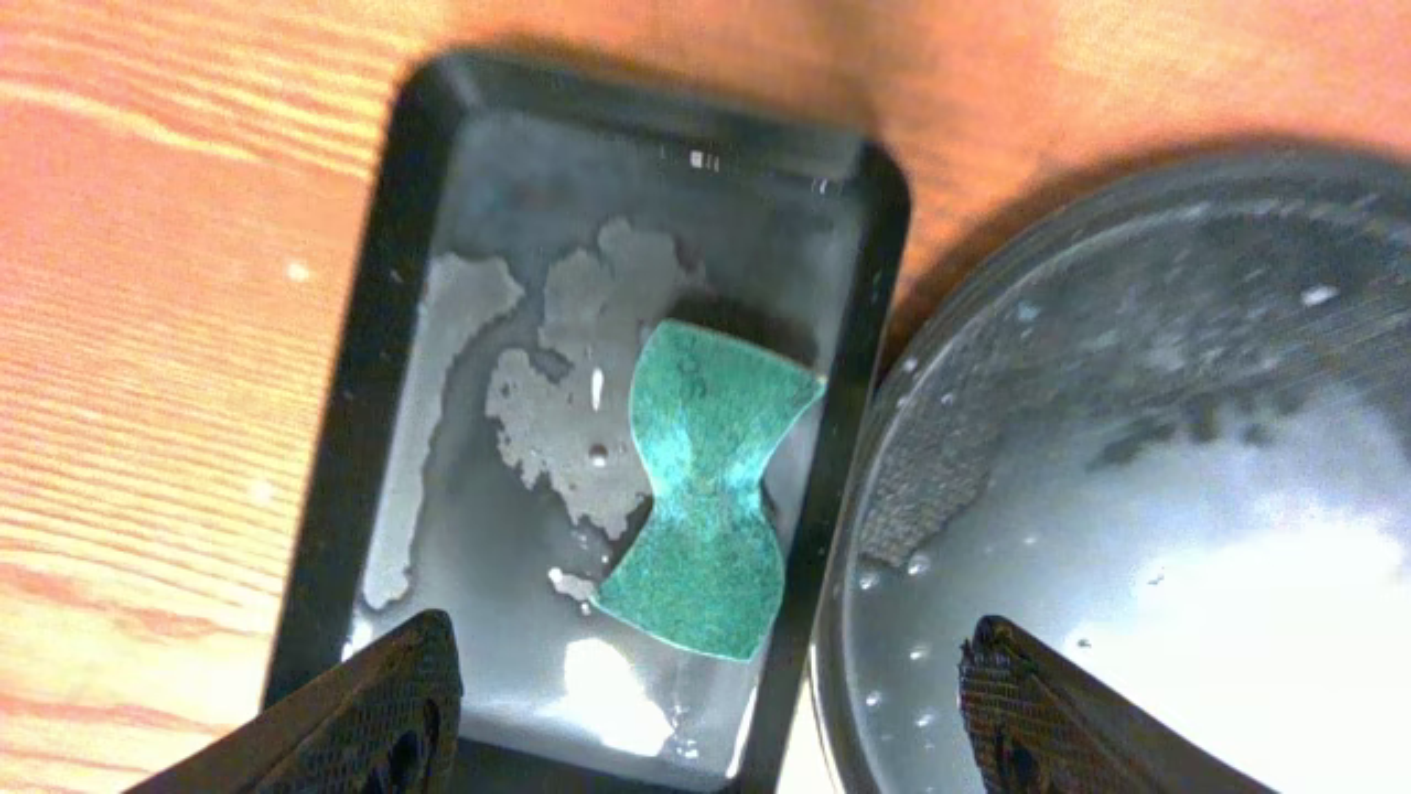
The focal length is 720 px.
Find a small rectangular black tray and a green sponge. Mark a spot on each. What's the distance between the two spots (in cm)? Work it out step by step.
Small rectangular black tray: at (541, 155), depth ≈ 28.9 cm
Green sponge: at (722, 395), depth ≈ 25.8 cm
Gap in the image plane ≈ 12.1 cm
Depth gap = 28.9 − 25.8 = 3.1 cm
Distance = √(gap in the image plane² + depth gap²) = √(12.1² + 3.1²) = 12.5 cm
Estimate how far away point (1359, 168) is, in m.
0.280
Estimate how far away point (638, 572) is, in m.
0.267
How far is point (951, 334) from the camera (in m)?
0.282
